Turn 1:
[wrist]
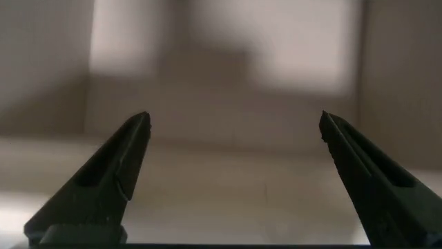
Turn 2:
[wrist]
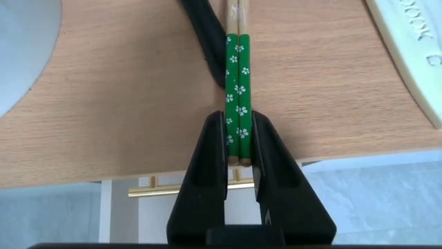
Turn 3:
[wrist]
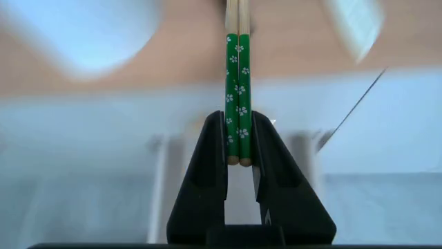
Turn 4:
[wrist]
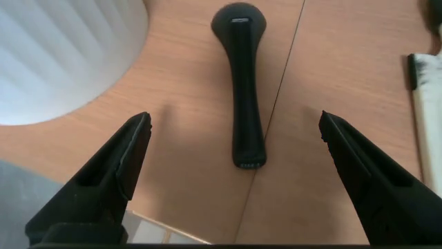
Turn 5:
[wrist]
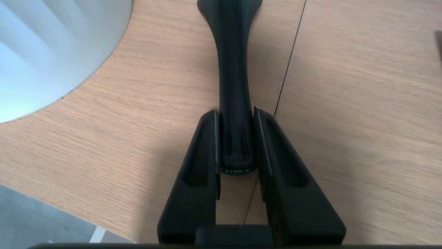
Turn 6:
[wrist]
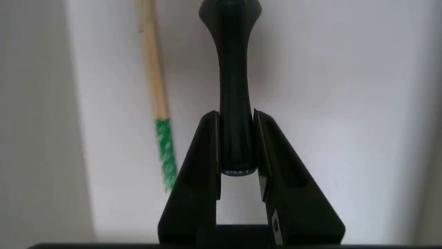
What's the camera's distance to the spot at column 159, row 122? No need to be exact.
Around 23 cm.

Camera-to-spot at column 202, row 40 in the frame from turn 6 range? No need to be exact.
I'd estimate 21 cm.

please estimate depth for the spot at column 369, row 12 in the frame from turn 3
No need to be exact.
It's about 27 cm away.

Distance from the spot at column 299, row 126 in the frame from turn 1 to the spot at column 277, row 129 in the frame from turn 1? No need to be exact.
Approximately 3 cm.

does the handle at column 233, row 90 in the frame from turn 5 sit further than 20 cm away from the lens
no

